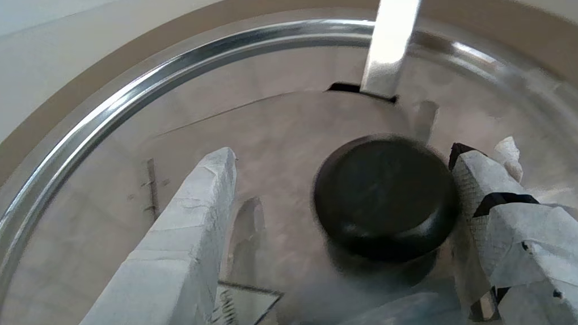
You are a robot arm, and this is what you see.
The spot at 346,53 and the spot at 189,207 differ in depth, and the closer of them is the spot at 189,207.
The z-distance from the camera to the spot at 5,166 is 17.1 cm.
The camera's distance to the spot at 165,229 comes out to 8.9 cm.
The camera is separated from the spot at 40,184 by 16.0 cm.
